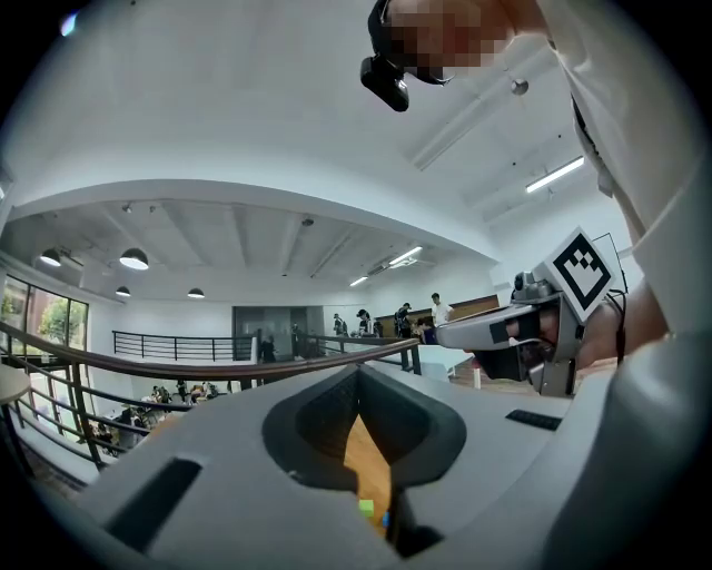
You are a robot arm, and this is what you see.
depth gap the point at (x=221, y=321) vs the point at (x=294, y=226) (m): 1.4
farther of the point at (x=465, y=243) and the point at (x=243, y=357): point at (x=243, y=357)
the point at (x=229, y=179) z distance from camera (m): 0.9
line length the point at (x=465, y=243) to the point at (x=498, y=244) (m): 2.2
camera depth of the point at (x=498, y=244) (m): 3.6
